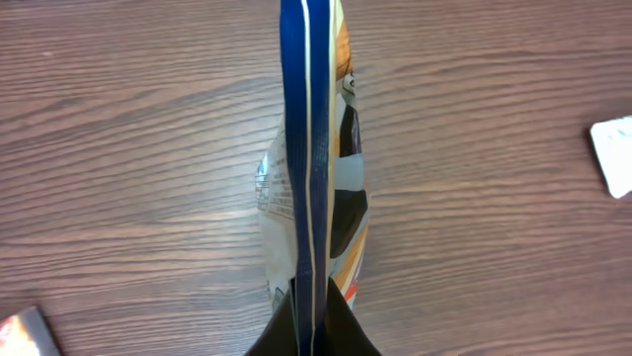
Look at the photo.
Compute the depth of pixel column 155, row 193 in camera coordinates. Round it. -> 12 inches
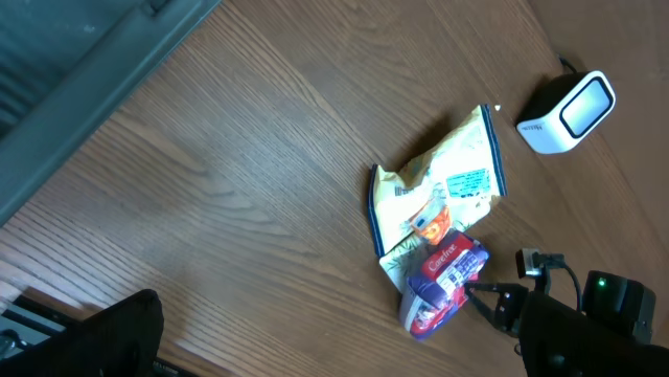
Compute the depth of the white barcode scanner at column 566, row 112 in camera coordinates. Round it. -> 21 inches
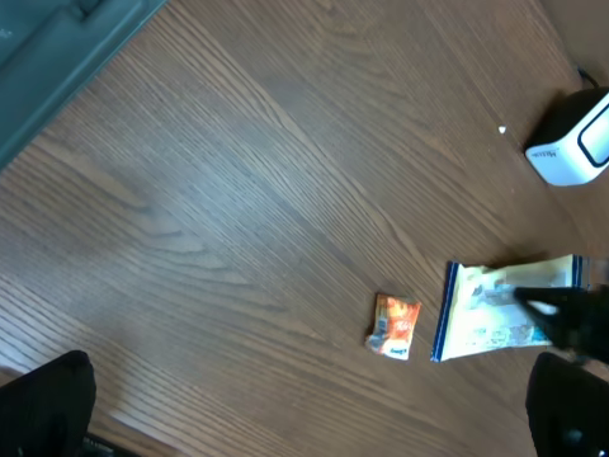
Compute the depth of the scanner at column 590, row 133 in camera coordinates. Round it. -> 21 inches
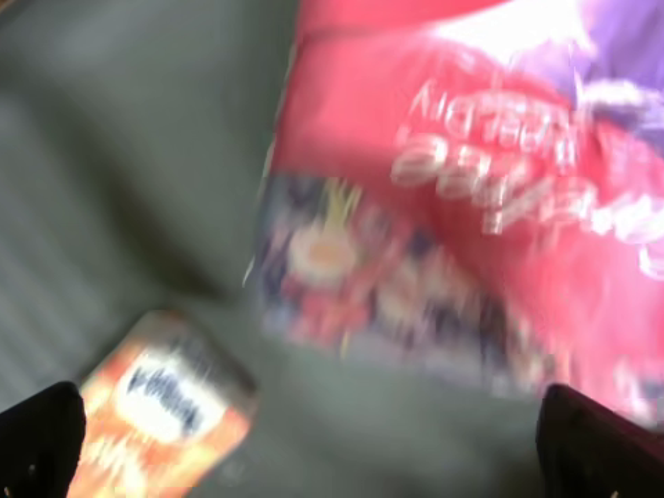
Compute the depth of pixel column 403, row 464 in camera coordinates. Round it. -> 7 inches
